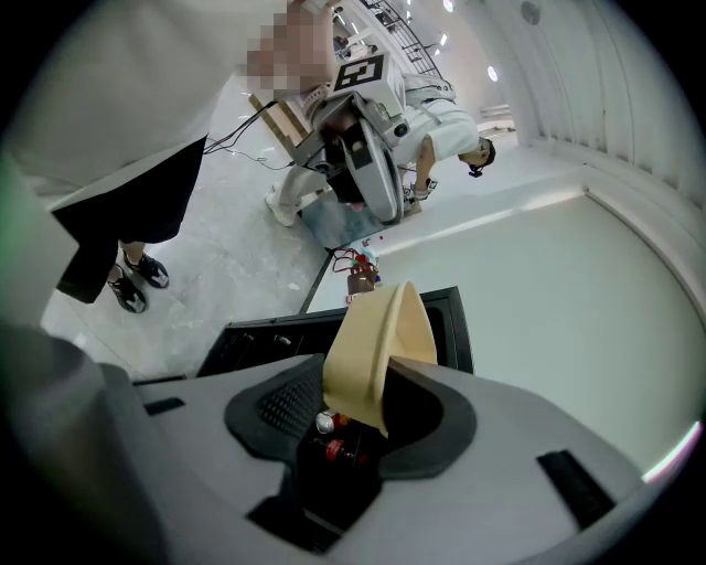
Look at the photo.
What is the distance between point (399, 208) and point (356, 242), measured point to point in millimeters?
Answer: 1433
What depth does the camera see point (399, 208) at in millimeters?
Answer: 159
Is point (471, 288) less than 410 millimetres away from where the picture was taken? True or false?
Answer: false
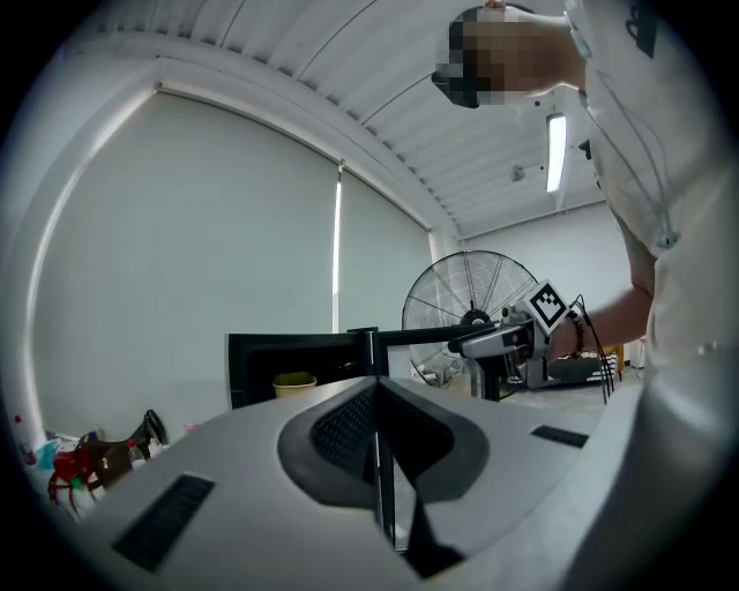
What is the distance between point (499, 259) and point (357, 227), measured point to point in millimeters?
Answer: 1115
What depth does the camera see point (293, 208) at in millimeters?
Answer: 1050
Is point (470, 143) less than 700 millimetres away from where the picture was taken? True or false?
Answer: false
